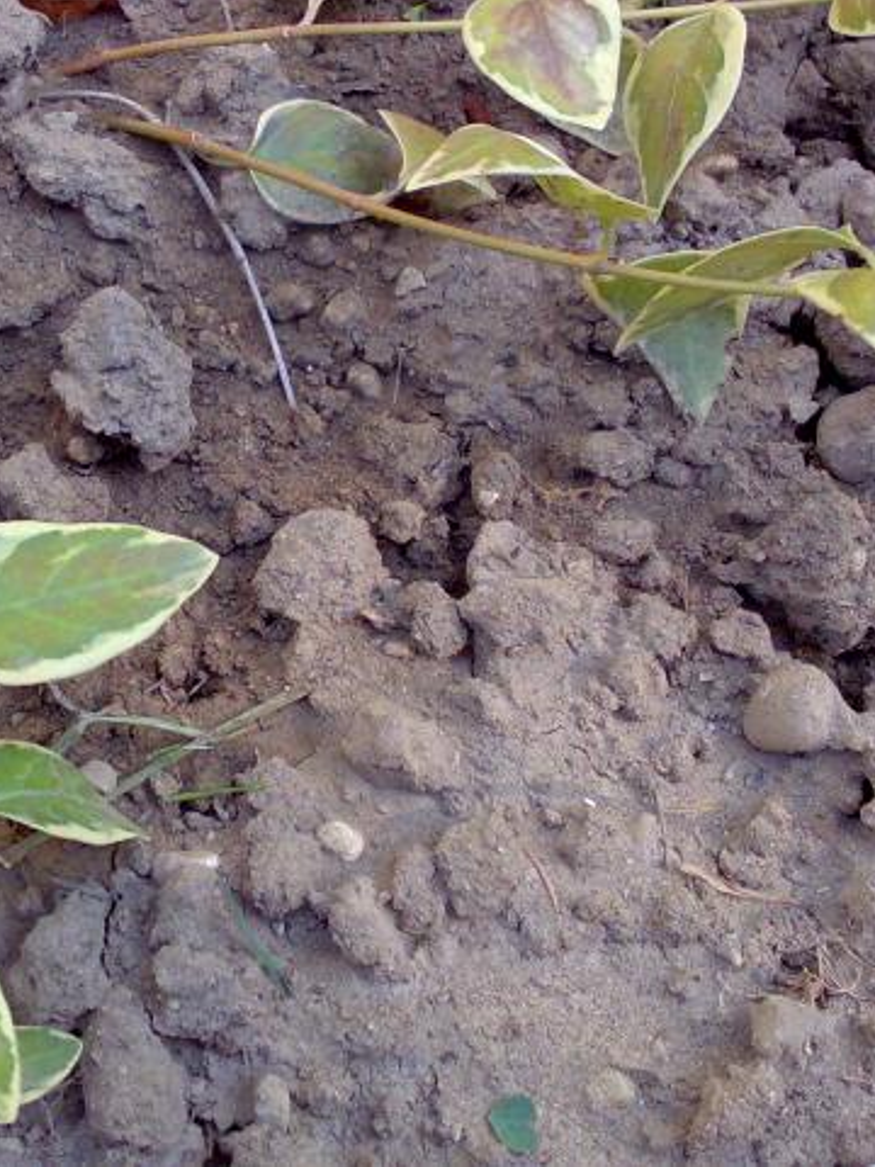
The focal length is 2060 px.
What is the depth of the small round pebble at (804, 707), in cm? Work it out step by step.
Edge pixels: (741, 714), (853, 714)
True size: about 2.1 cm
Apparent size = 853 - 741 = 112 px
Depth = focal length * true size / apparent size = 2060 * 2.1 / 112 = 38.6 cm
